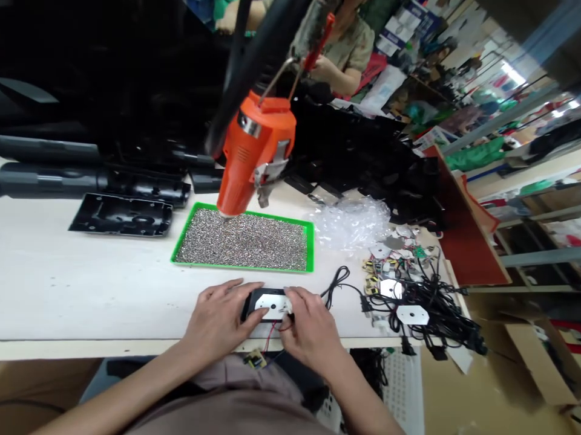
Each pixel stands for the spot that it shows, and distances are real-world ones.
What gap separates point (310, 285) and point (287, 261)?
8.4 cm

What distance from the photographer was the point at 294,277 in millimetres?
397

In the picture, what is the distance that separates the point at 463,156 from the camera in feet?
8.591

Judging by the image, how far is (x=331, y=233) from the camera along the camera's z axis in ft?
1.471

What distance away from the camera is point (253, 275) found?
14.62 inches

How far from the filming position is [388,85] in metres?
2.813

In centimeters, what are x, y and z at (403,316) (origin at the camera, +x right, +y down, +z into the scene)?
(25.1, 29.1, 40.4)

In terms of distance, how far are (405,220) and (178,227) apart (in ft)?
2.197

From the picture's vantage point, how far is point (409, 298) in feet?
1.491

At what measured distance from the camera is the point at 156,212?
0.371m

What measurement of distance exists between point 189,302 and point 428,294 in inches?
20.08

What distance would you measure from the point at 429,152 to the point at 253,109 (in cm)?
107.0

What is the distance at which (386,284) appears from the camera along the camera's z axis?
0.460 meters

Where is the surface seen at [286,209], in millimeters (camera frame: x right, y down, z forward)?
(-10, -28, 502)

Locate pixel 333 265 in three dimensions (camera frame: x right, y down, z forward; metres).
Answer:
(0.102, 0.148, 0.440)

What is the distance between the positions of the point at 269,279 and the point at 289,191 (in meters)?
0.300

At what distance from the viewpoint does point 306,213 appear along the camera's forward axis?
48.7 centimetres
